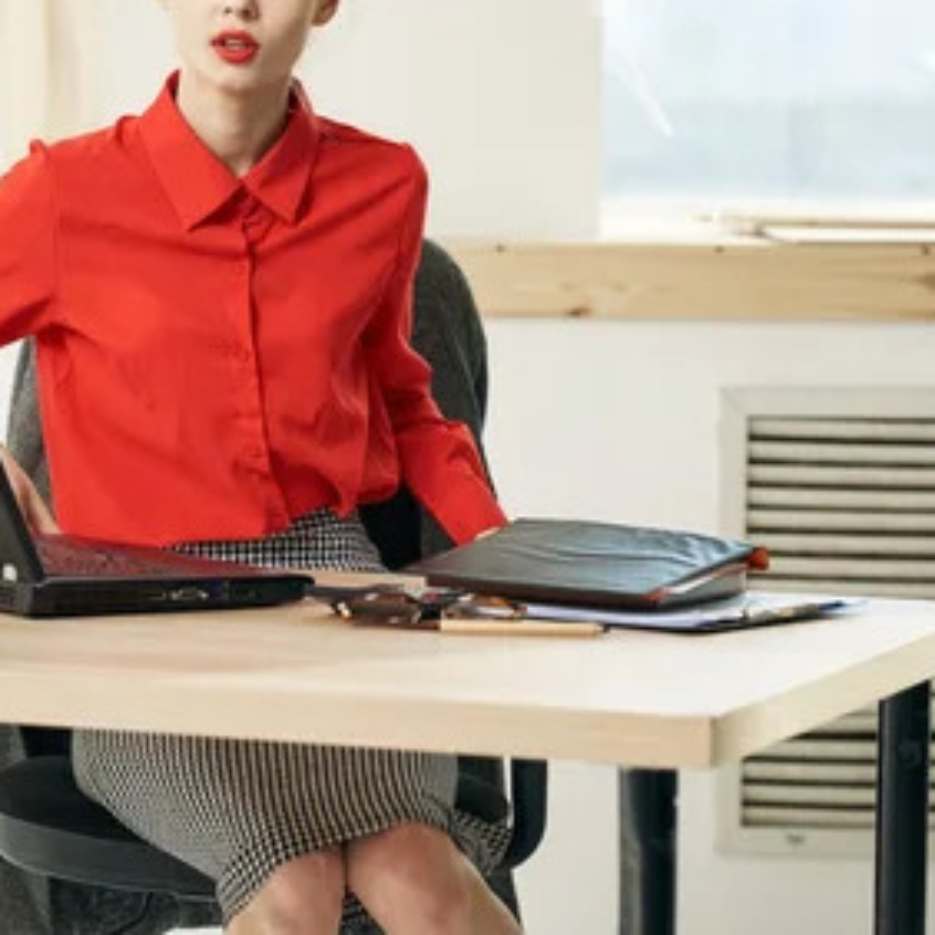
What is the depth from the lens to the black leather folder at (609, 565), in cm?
358.9
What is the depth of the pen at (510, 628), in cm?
347.2
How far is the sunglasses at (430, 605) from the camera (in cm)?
351.9
